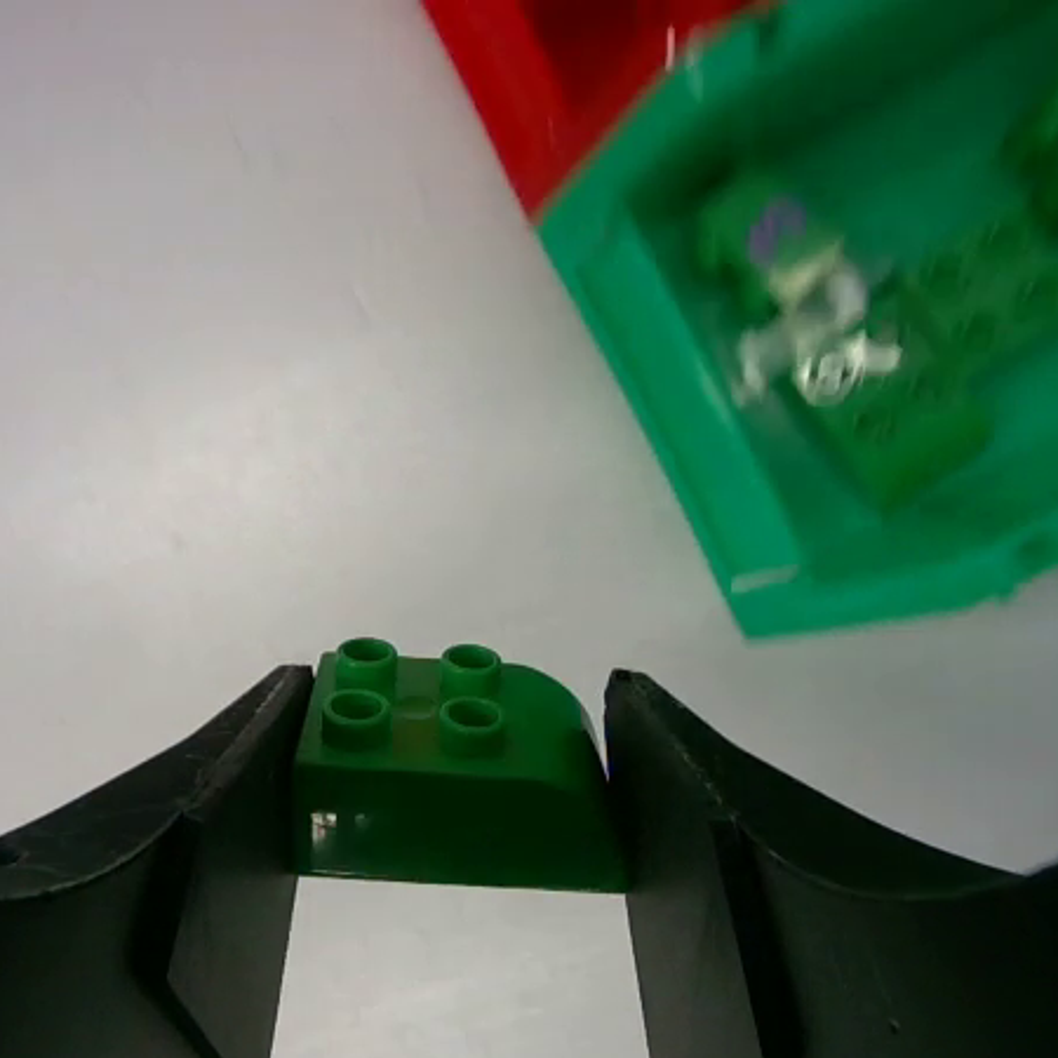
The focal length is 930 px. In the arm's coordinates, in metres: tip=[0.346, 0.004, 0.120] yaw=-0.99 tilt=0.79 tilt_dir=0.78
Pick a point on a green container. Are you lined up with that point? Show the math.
Green container: at (882, 106)
Spot straight below the gripper: (460, 690)
Error right in the image: about 0.083 m
Error up in the image: about 0.123 m
Image right, in the arm's axes = (cos(yaw), sin(yaw)) = (cos(-0.99), sin(-0.99)) = (0.549, -0.836)
Image up, in the arm's axes = (-sin(yaw), cos(yaw)) = (0.836, 0.549)
Move = error right * image right + error up * image up = 0.083 * (0.549, -0.836) + 0.123 * (0.836, 0.549) = (0.148, -0.002) m
Goal = tip + move = (0.346, 0.004) + (0.148, -0.002) = (0.494, 0.002) m
Distance to move = sqrt(0.148^2 + (-0.002)^2) = 0.148 m
Lined up (within 0.02 m)? 0.148 >= 0.02, so no
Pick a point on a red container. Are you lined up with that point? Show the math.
Red container: at (553, 69)
Spot straight below the gripper: (460, 690)
Error right in the image: about 0.007 m
Error up in the image: about 0.125 m
Image right, in the arm's axes = (cos(yaw), sin(yaw)) = (cos(-0.99), sin(-0.99)) = (0.549, -0.836)
Image up, in the arm's axes = (-sin(yaw), cos(yaw)) = (0.836, 0.549)
Move = error right * image right + error up * image up = 0.007 * (0.549, -0.836) + 0.125 * (0.836, 0.549) = (0.108, 0.063) m
Goal = tip + move = (0.346, 0.004) + (0.108, 0.063) = (0.454, 0.067) m
Distance to move = sqrt(0.108^2 + 0.063^2) = 0.125 m
Lined up (within 0.02 m)? 0.125 >= 0.02, so no
